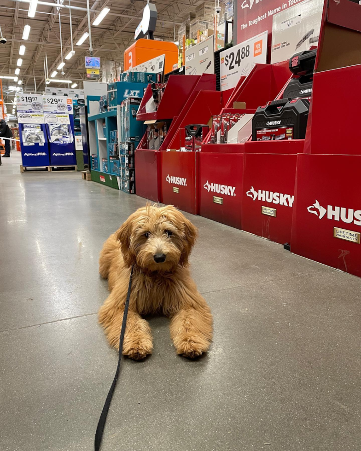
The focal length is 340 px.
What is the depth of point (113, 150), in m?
7.54
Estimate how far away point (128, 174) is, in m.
6.72
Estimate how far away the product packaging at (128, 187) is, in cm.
677.3
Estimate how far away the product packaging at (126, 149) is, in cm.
666.4
